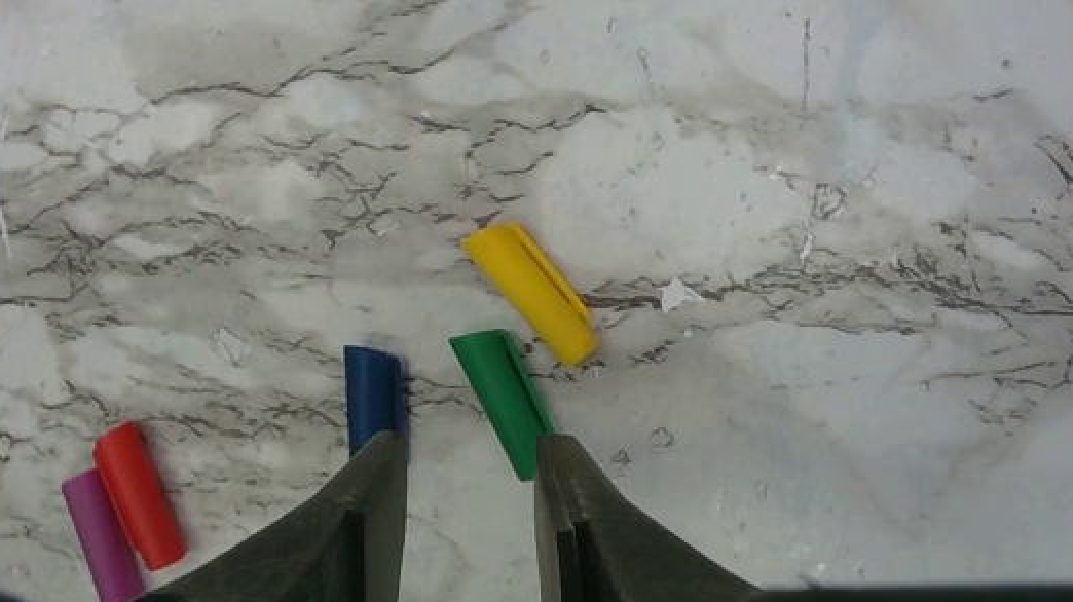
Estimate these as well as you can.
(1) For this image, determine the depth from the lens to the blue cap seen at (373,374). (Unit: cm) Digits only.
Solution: 21.1
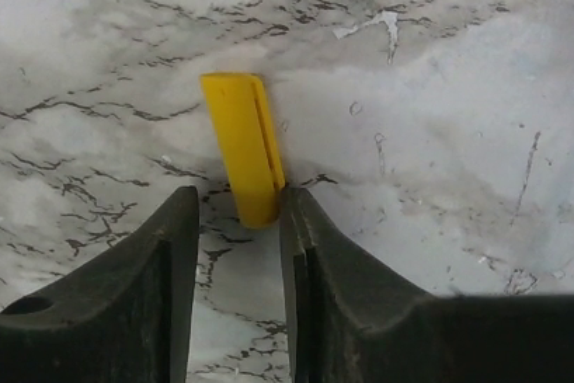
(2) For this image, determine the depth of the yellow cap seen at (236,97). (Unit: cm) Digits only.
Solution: 13.8
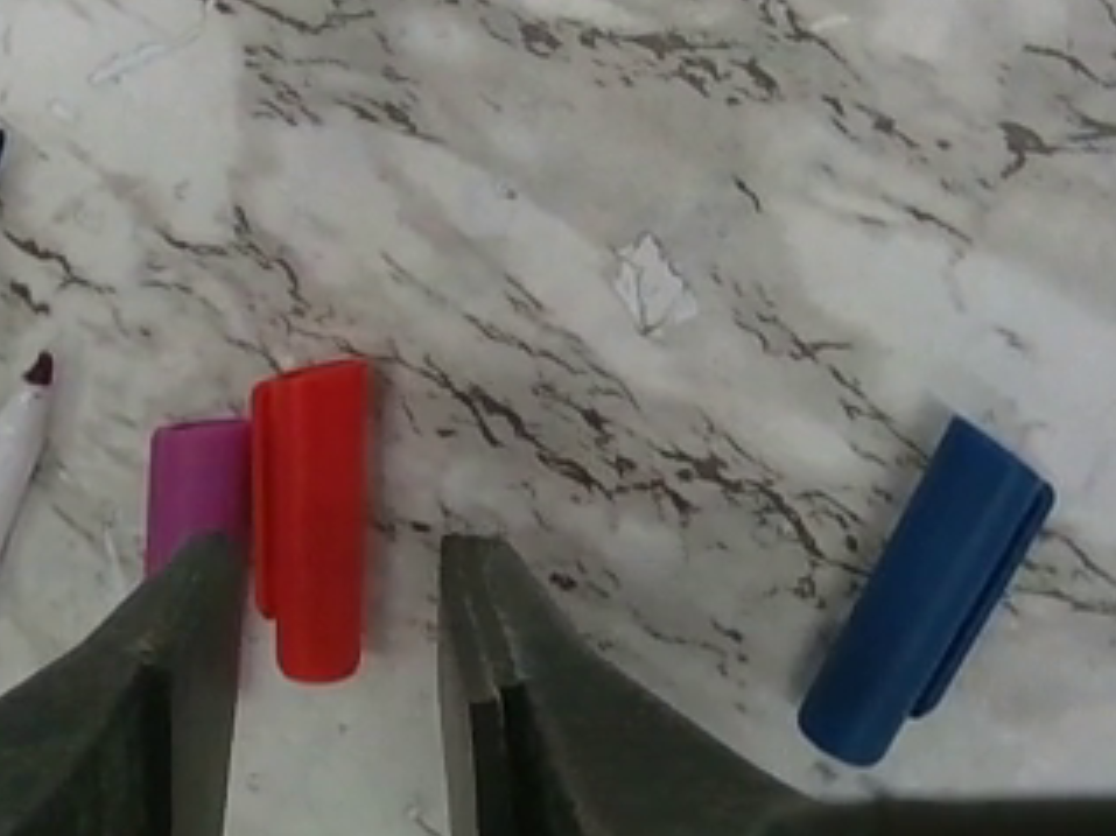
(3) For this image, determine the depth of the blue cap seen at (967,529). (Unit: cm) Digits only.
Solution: 15.0
